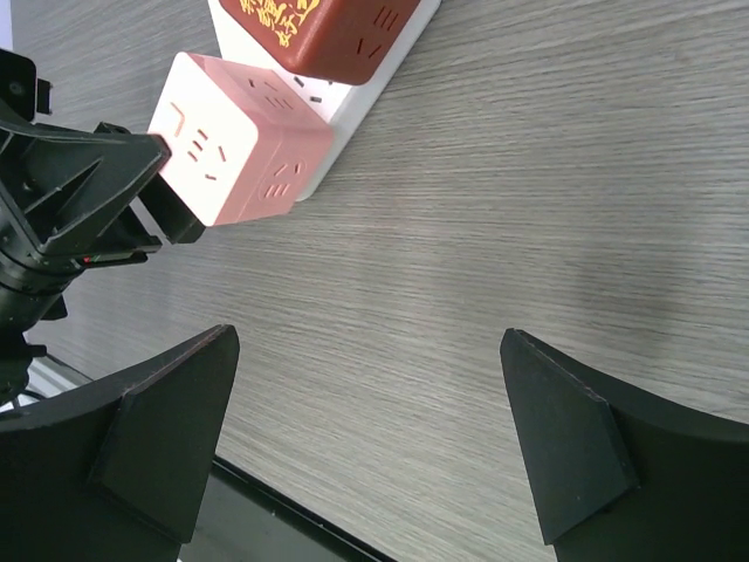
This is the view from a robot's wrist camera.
**Question:** Is the pink cube at [246, 139] wider than 0.2 m across?
A: No
B: Yes
**Answer:** A

**Question:** Considering the location of the white socket block at [342, 104], what displacement along the camera's left/right, up/down and forward/back would the pink cube at [246, 139] need to reach it?
A: right by 0.038 m, down by 0.031 m and forward by 0.043 m
B: left by 0.038 m, up by 0.031 m and forward by 0.043 m
C: right by 0.038 m, up by 0.031 m and forward by 0.043 m
D: left by 0.038 m, down by 0.031 m and forward by 0.043 m
**Answer:** C

